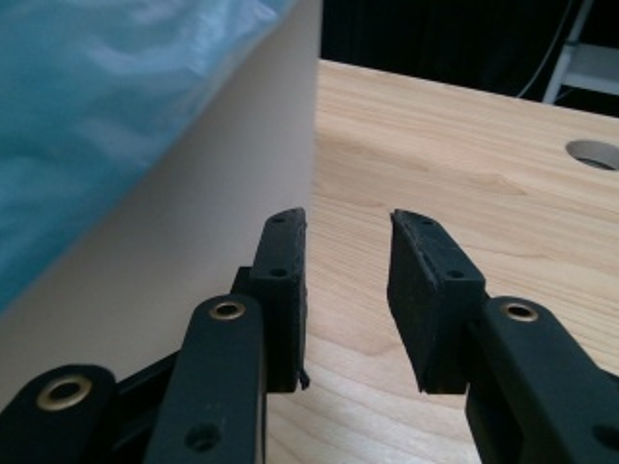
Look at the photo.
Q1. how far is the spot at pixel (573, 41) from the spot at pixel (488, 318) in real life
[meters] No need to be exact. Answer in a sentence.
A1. A straight line from the spot at pixel (488, 318) to the spot at pixel (573, 41) would be 1.74 m long.

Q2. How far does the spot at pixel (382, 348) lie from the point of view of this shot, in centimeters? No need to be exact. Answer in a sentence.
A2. The range from the camera to the spot at pixel (382, 348) is 19 cm.

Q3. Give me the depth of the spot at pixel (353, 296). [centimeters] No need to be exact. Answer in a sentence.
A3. From the lens, the spot at pixel (353, 296) is about 21 cm away.

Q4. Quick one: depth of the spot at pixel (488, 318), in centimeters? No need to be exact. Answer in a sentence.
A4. Looking through the camera, the spot at pixel (488, 318) is about 7 cm away.

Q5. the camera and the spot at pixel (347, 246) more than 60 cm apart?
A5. no

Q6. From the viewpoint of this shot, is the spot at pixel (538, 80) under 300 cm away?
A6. yes

